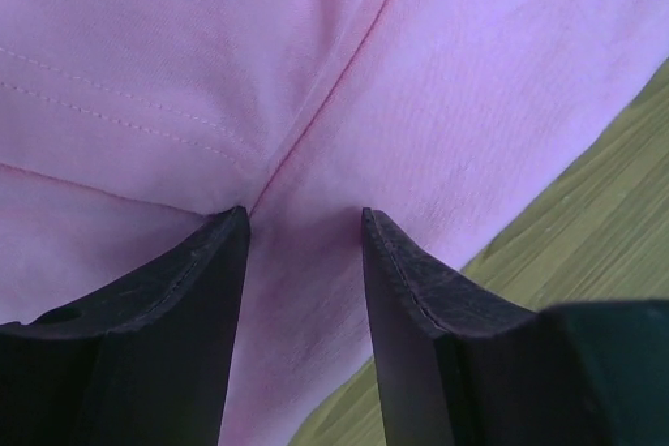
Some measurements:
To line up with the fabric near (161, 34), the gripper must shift left.
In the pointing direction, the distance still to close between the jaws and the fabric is 1.7 cm.
